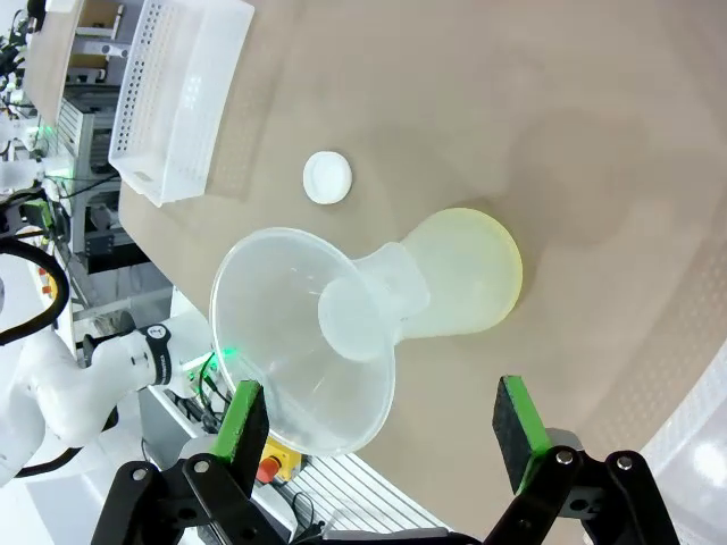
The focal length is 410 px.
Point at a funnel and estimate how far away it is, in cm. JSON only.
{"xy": [311, 320], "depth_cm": 21.9}
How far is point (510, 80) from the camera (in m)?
0.294
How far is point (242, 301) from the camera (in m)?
0.190
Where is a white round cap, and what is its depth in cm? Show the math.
Pixel: (326, 173)
Edge pixels: (327, 151), (327, 203)
Size in the image = 203 − 151 = 52 px
Actual size ≈ 5.3 cm
Distance = focal length × actual size ÷ size in the image = 410 × 5.3 ÷ 52 = 41.8 cm
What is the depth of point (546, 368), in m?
0.319
